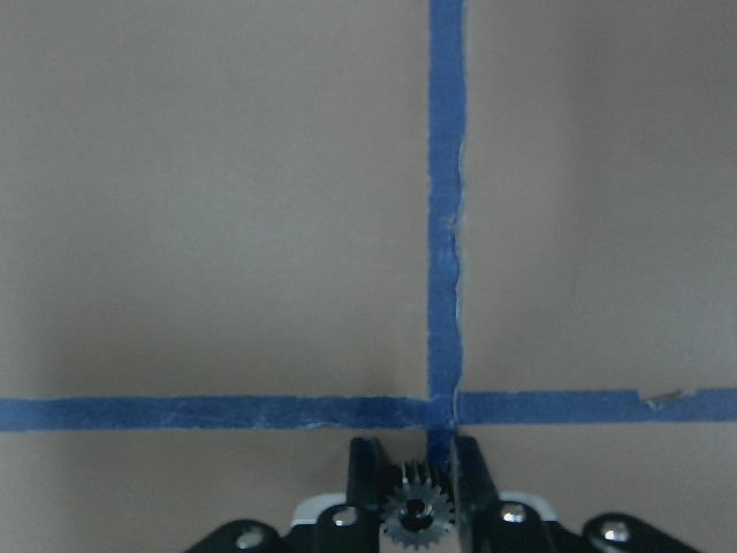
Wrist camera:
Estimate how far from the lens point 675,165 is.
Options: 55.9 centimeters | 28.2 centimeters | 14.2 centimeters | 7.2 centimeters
14.2 centimeters
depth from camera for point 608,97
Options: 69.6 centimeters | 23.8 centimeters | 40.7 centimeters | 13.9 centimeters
13.9 centimeters
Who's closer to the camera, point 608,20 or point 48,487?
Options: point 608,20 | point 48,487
point 608,20
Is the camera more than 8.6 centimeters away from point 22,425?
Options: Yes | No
Yes
